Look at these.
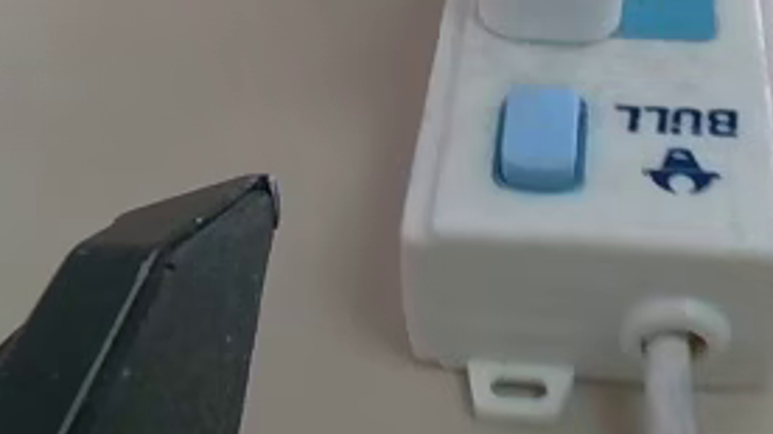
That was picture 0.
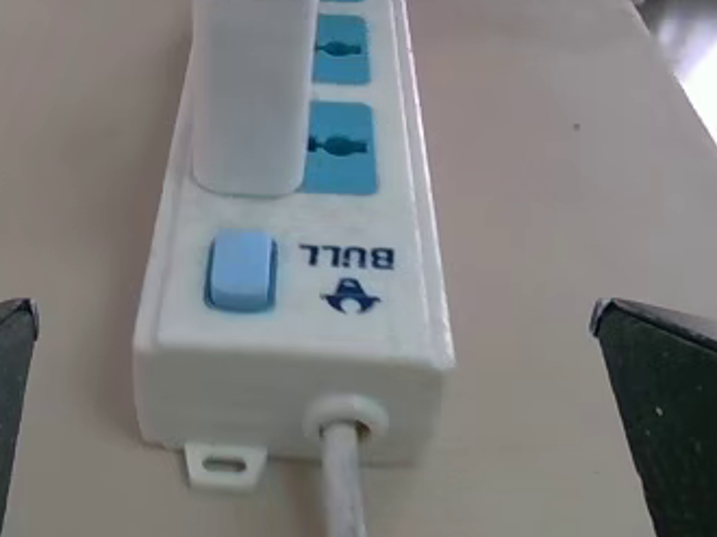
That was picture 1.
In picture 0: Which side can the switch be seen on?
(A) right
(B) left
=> A
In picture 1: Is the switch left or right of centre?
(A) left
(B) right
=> A
